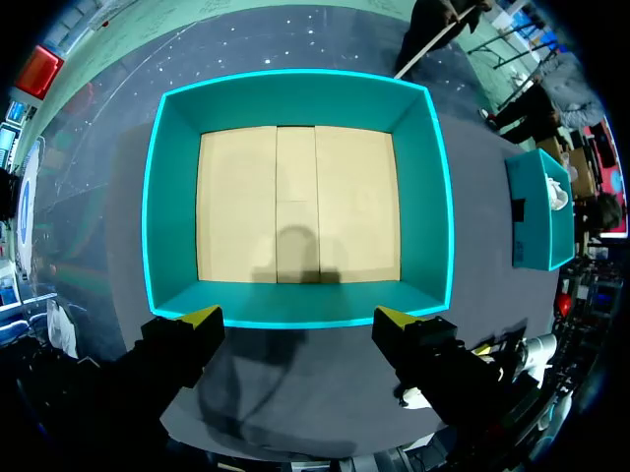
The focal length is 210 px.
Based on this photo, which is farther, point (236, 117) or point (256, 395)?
point (256, 395)

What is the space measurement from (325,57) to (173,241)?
0.466 meters

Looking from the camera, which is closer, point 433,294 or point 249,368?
point 433,294

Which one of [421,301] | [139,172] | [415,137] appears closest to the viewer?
[421,301]

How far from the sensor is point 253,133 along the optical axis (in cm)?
32.4

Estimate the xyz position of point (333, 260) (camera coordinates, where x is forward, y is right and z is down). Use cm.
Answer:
(33.4, 4.1, 4.0)

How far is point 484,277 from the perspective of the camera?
0.356 m

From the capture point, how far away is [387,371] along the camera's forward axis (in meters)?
0.349

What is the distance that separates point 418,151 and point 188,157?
362 mm

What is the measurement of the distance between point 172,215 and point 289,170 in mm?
197

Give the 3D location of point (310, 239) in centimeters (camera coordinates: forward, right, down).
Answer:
(33.3, 0.4, 0.7)

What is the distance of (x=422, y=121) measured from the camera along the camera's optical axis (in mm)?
228

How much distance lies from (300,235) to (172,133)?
0.848ft

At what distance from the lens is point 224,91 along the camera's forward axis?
0.217 metres

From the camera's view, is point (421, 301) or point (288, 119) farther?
point (288, 119)

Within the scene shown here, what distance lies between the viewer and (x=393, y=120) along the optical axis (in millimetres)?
292

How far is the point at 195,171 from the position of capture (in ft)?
1.041

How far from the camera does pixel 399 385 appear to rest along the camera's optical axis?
1.156 feet

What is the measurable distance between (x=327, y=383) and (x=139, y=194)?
0.549 metres

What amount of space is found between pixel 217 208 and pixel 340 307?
0.815ft

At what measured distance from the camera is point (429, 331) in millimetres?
65

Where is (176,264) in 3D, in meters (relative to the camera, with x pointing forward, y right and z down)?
(0.260, -0.192, 0.042)

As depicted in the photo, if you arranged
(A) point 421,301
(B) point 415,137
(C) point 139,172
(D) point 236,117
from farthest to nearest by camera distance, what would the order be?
(C) point 139,172 > (D) point 236,117 > (B) point 415,137 > (A) point 421,301
